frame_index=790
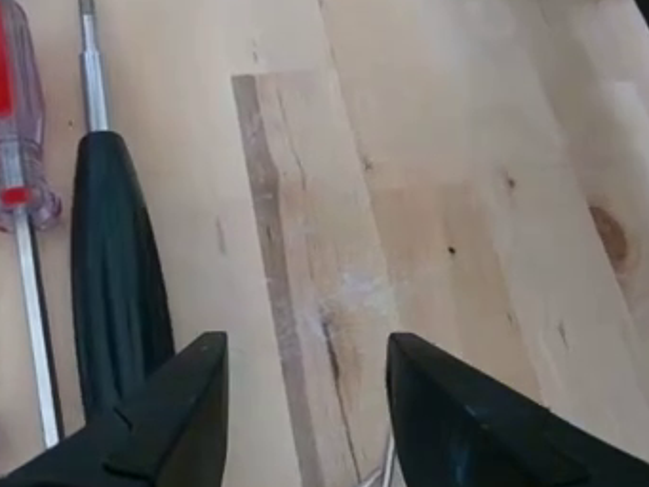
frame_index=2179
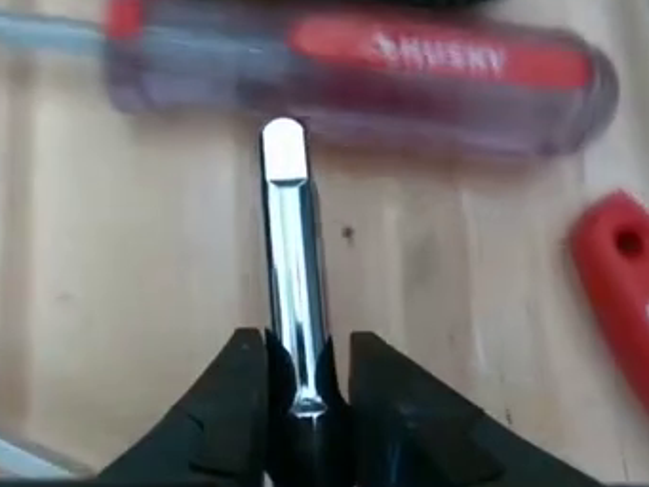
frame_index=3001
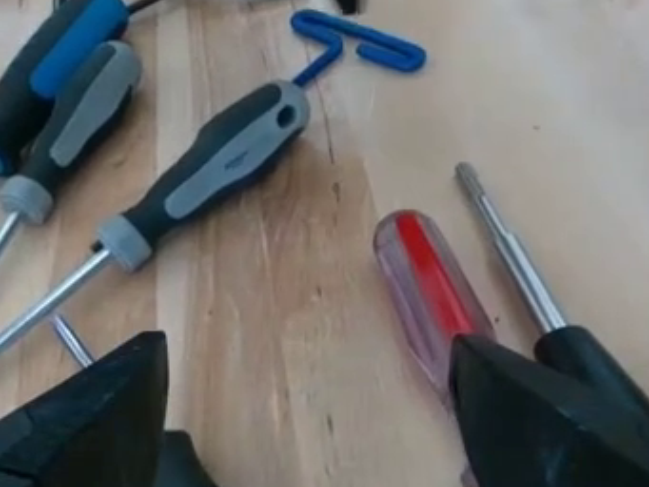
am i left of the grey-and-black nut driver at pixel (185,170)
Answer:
Nope.
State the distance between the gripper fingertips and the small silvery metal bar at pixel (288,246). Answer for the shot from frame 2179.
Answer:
2.1 centimeters.
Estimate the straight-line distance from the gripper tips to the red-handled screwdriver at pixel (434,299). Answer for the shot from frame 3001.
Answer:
8.5 centimeters.
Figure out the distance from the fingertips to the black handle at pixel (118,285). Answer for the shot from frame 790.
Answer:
9.1 centimeters.
